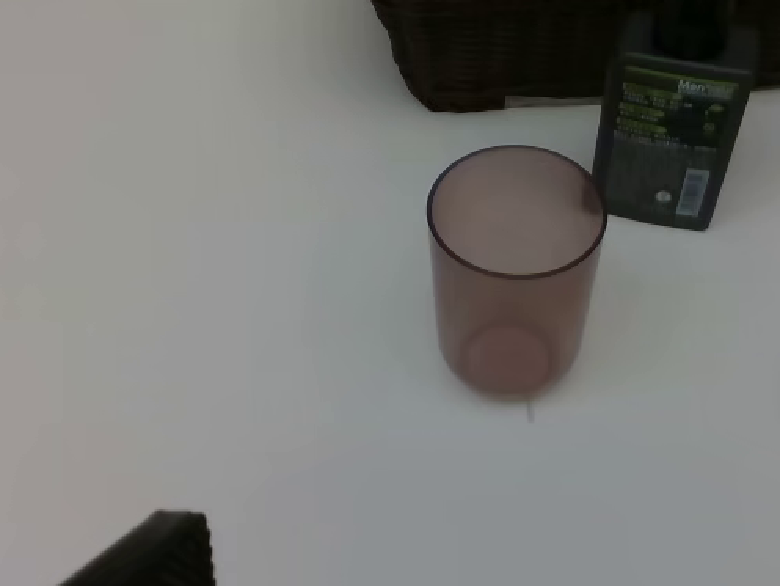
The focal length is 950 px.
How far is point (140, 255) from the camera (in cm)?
45.9
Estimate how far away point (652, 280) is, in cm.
46.6
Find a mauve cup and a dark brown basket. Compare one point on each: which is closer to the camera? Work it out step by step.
Mauve cup: at (517, 214), depth ≈ 39.0 cm
Dark brown basket: at (496, 10), depth ≈ 46.5 cm
Depths: 39.0 < 46.5
Answer: mauve cup
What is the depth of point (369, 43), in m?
0.564
